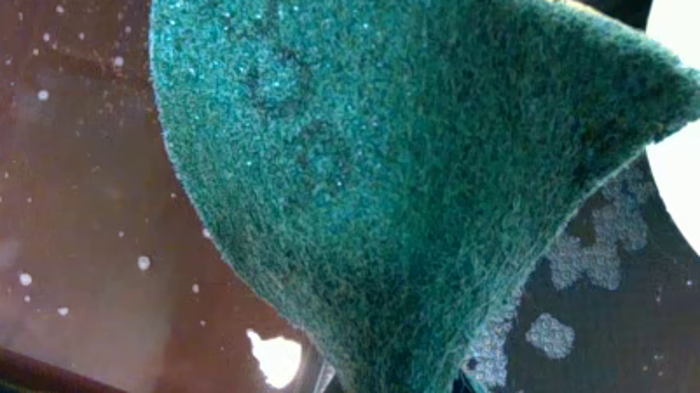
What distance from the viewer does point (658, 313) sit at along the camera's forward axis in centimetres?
21.2

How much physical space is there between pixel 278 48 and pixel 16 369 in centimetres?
23.8

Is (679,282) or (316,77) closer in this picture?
(316,77)

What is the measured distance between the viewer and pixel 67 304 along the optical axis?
0.241 meters

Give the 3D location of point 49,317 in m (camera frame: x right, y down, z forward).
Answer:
(-0.122, 0.049, 0.242)

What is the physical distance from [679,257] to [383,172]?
192 millimetres

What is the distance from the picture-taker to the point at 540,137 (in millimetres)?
64

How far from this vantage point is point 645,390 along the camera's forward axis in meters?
0.215

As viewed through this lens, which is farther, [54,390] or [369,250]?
[54,390]

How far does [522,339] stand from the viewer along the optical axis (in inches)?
8.61

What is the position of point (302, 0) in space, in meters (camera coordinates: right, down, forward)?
(-0.005, -0.022, 0.064)

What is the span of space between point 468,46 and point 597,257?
17.8 cm

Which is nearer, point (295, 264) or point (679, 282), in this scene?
point (295, 264)

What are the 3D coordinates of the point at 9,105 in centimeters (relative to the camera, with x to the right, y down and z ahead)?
(-13.6, -3.6, 23.7)

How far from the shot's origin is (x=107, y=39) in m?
0.230

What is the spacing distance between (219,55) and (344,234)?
0.026 metres

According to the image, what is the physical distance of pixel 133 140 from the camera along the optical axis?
232mm

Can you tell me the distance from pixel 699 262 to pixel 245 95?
0.679 ft

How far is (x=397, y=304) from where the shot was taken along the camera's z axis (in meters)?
0.068

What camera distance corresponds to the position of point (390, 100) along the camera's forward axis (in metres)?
0.063
